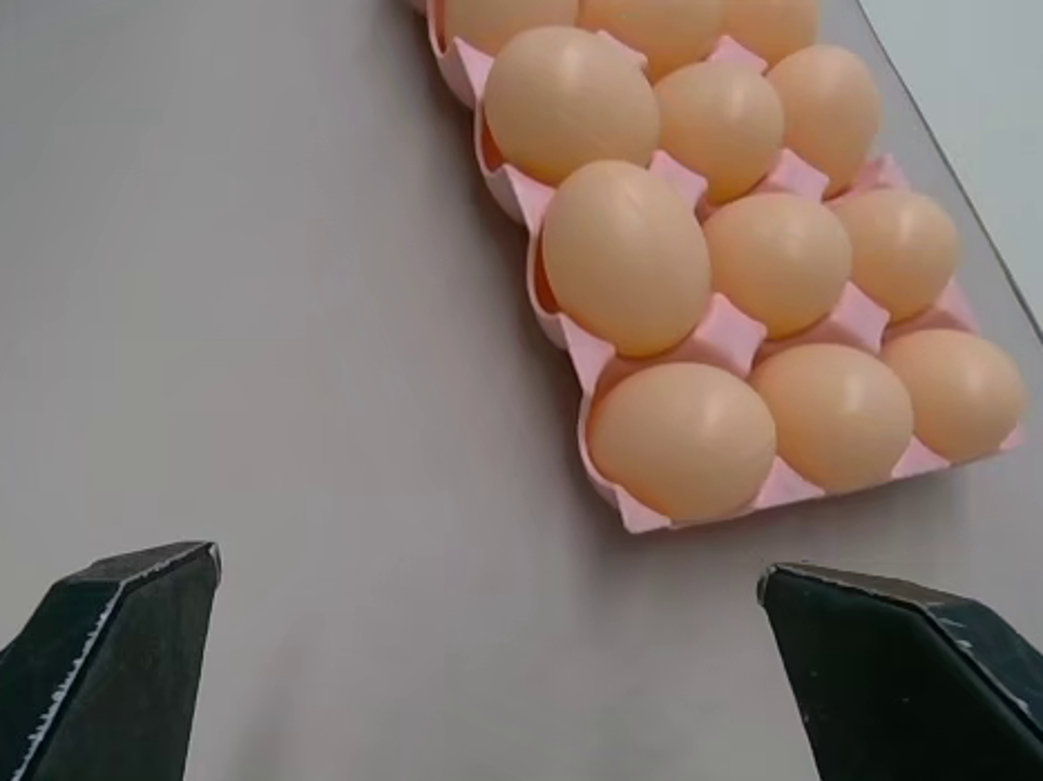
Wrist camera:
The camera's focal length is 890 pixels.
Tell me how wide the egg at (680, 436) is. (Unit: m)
About 0.042 metres.

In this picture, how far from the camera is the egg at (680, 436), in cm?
20.6 centimetres, roughly.

